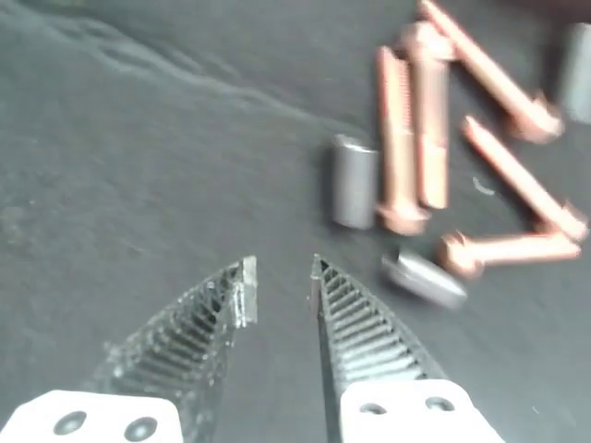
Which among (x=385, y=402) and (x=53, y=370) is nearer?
(x=385, y=402)

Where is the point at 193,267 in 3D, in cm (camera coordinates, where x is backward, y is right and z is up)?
(-19.3, -4.7, -2.1)

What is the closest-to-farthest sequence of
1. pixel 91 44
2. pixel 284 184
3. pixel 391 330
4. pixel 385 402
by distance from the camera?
pixel 385 402, pixel 391 330, pixel 91 44, pixel 284 184

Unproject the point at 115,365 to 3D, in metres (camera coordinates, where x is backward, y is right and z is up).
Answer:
(-0.085, -0.036, -0.029)

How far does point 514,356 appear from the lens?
24.1 cm

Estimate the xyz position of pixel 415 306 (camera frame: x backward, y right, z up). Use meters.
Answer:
(-0.220, 0.063, -0.045)

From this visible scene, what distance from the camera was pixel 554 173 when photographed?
207 millimetres

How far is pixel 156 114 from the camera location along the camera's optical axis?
0.555ft

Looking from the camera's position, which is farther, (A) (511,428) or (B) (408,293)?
(A) (511,428)

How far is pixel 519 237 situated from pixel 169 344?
0.623 ft

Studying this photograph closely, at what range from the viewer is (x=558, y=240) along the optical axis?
0.714ft

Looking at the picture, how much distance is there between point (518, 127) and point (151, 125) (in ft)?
0.545

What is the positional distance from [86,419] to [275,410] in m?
0.171

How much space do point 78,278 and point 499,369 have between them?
229 mm

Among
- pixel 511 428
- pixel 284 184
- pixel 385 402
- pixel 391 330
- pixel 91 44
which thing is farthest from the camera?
pixel 511 428

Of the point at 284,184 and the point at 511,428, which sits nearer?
the point at 284,184

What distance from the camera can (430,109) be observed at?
0.177m

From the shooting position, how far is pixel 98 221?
17.9 centimetres

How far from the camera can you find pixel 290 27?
16.7cm

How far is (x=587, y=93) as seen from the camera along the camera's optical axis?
193 millimetres

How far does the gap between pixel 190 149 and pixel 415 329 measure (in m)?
0.148

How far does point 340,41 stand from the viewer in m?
0.172

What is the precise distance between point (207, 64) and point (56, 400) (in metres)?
0.132
